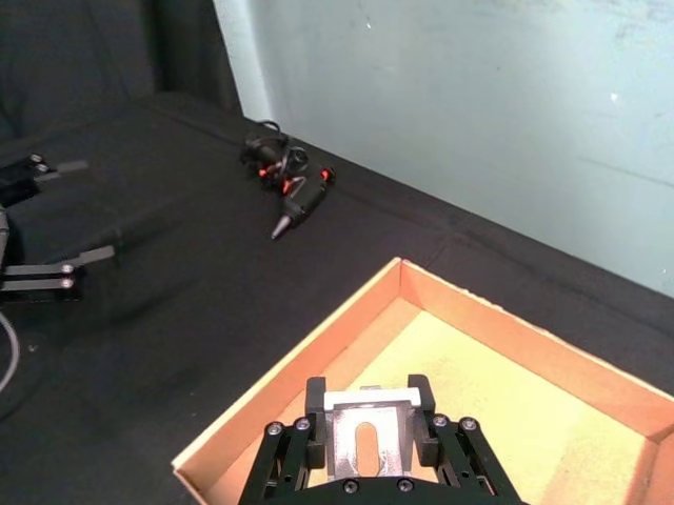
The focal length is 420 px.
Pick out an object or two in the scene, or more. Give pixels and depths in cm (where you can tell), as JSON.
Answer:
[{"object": "angle iron", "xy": [368, 446]}, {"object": "box", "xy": [305, 362], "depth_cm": 27.0}]

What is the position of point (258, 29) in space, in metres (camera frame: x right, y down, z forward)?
(-0.172, -0.496, 0.914)

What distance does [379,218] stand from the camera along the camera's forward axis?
0.418 meters

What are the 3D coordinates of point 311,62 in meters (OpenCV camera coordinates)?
(-0.051, -0.394, 0.851)

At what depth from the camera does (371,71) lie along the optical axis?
755 millimetres

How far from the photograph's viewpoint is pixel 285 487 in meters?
0.113

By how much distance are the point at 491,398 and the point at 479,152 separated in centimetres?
51.0

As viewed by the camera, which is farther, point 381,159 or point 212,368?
point 381,159

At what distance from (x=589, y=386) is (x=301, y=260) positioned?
9.39 inches

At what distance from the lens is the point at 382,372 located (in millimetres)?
288

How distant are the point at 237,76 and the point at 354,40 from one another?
369 mm

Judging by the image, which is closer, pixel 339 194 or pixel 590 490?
pixel 590 490

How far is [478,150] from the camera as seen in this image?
2.247 feet

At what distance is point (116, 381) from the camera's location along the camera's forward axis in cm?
29.3

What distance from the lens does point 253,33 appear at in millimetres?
933

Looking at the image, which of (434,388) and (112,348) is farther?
(112,348)

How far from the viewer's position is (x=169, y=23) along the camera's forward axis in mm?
764

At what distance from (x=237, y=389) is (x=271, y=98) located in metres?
0.876
